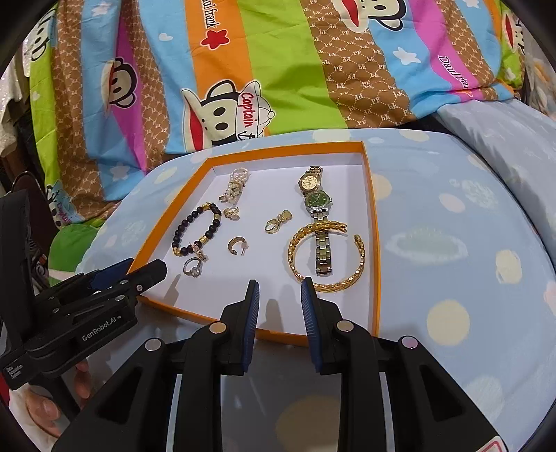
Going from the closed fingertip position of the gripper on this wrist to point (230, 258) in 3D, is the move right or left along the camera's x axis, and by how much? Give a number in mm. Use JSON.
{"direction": "left", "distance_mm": 44}

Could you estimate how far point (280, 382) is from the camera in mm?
108

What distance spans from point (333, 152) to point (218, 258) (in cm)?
17.6

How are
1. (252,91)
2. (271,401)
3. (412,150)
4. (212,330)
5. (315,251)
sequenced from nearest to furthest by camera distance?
1. (212,330)
2. (271,401)
3. (315,251)
4. (412,150)
5. (252,91)

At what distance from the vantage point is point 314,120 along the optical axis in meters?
0.378

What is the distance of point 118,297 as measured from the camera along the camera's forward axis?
99 millimetres

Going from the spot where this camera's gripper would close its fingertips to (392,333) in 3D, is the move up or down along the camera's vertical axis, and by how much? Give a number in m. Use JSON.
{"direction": "down", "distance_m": 0.026}

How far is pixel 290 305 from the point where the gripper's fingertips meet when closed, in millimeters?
20

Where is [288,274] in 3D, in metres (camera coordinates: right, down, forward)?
(0.007, 0.030, 0.160)

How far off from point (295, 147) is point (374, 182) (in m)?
0.103

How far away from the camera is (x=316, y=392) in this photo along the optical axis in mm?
99

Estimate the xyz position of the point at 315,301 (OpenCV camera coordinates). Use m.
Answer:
(0.017, 0.032, 0.098)

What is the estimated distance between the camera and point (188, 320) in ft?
0.491

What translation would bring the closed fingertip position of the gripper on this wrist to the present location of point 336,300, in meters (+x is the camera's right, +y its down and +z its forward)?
(0.037, 0.008, 0.008)

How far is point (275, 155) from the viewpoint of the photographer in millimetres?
260

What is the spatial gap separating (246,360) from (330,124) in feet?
1.341

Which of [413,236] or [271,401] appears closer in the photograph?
[271,401]

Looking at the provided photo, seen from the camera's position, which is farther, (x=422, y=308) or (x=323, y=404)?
(x=422, y=308)

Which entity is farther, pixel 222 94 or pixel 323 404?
pixel 222 94

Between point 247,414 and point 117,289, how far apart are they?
117 millimetres

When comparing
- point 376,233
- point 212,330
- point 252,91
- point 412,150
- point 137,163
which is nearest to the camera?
point 212,330

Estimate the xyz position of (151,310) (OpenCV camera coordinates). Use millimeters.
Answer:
(-119, 71, 166)

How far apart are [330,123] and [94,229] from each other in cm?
65.4

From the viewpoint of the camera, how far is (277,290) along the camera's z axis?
0.154m

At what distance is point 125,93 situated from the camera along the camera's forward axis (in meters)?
0.422

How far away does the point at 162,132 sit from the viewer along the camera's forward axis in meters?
0.451

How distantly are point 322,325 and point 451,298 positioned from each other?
107mm
